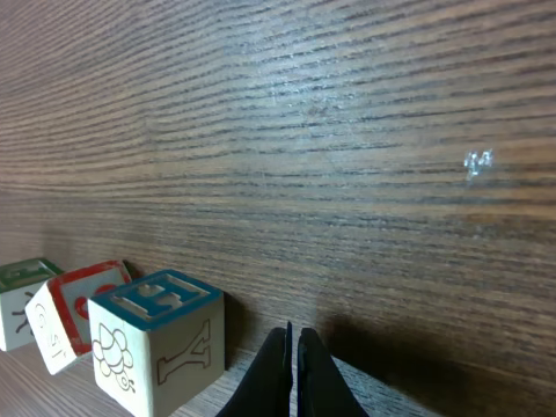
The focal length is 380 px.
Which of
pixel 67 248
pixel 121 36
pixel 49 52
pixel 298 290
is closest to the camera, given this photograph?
pixel 298 290

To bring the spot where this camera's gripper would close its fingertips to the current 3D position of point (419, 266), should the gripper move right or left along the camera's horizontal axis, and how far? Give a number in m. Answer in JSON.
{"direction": "right", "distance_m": 0.027}

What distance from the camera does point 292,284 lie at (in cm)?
10.3

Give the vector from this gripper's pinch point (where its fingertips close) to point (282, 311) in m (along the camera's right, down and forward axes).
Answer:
(-0.003, -0.005, 0.012)

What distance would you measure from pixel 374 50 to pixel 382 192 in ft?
0.100

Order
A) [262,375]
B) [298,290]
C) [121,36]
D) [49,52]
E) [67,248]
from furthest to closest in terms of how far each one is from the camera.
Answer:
[67,248]
[49,52]
[121,36]
[298,290]
[262,375]

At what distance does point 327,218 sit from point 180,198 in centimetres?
5.6

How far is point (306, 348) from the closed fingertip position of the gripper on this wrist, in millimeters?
17

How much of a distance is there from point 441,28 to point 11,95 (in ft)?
0.695

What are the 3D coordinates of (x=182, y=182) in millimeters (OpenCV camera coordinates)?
(-31, -9, 124)

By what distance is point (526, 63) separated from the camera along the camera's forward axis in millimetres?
62

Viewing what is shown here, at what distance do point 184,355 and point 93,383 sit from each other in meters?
0.121

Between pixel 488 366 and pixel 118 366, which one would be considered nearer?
pixel 488 366

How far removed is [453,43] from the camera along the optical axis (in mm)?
69

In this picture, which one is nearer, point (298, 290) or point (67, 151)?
point (298, 290)

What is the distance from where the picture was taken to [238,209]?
0.111m

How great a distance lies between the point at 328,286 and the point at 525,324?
43 mm

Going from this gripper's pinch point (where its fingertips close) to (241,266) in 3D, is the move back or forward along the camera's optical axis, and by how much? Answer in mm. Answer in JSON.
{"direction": "forward", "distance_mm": 19}

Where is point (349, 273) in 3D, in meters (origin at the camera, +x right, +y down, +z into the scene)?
(0.018, 0.016, 0.091)

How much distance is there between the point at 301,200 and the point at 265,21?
0.046m

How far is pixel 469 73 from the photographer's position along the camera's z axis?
6.8cm

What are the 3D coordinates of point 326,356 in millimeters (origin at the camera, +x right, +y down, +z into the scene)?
(10, 30, 75)

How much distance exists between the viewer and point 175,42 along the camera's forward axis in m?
0.115

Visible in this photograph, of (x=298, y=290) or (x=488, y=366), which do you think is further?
(x=298, y=290)

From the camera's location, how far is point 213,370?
12.0 cm

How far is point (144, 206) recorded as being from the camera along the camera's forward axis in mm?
140

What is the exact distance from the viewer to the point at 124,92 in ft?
0.444
